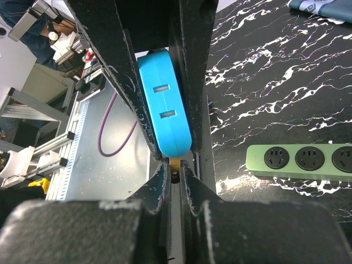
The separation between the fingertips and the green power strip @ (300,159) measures 24 centimetres.
